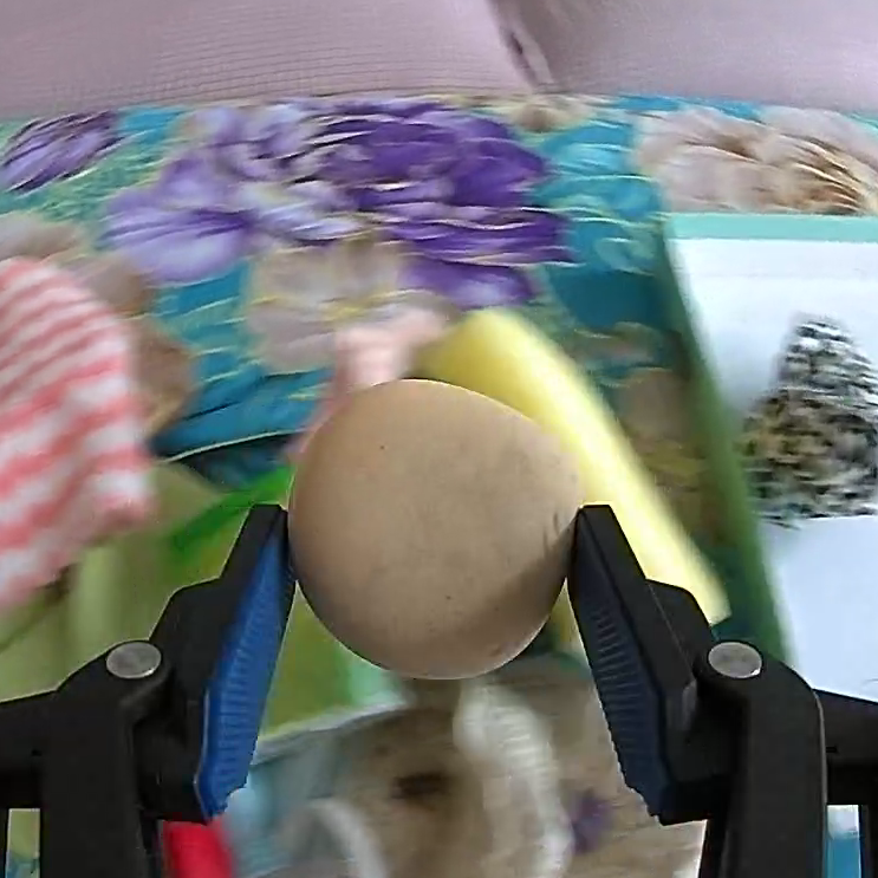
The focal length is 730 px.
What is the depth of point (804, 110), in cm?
39.6
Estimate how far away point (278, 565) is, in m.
0.11
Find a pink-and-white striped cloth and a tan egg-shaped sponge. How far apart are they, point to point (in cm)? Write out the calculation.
Pink-and-white striped cloth: pixel (15, 461), depth ≈ 18.5 cm
Tan egg-shaped sponge: pixel (435, 526), depth ≈ 10.9 cm
Difference in the image plane ≈ 12.0 cm
Depth difference = 18.5 - 10.9 = 7.6 cm
Straight-line distance = √(difference in the image plane² + depth difference²) = √(12.0² + 7.6²) = 14.2 cm
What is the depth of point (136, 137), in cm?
34.9
